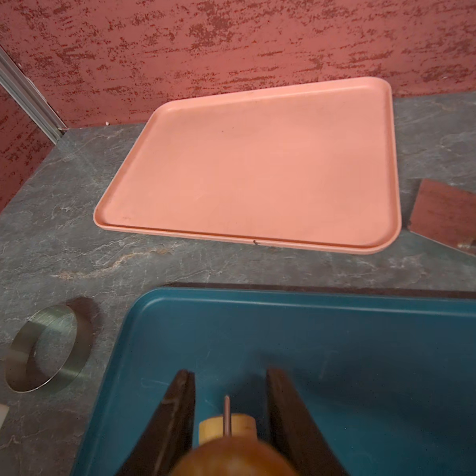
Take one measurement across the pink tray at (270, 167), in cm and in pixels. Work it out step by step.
Actual size ≈ 38.5 cm
Edges: (109, 184), (395, 163)
Apparent size = √((395 - 109)² + (184 - 163)²) = 287 px
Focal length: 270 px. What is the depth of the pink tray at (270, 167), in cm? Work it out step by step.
Depth = focal length · actual size / apparent size = 270 · 38.5 / 287 = 36.2 cm
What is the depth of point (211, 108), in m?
0.463
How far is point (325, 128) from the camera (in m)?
0.358
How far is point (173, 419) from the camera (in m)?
0.071
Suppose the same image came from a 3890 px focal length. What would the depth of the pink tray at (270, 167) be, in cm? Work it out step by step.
Depth = focal length · actual size / apparent size = 3890 · 38.5 / 287 = 521.8 cm
